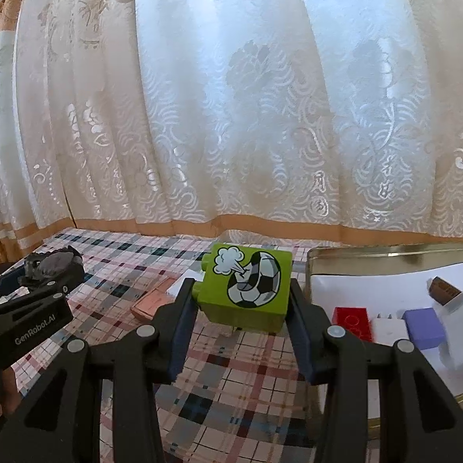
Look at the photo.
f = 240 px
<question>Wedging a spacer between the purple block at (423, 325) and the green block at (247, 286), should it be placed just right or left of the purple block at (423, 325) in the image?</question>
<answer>left</answer>
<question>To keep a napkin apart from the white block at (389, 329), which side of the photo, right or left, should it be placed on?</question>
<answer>left</answer>
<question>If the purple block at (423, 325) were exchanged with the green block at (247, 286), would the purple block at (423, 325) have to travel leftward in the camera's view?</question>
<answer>yes</answer>
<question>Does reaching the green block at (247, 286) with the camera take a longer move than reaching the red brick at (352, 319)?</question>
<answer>no</answer>
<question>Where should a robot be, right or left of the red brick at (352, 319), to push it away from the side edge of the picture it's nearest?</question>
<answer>right</answer>
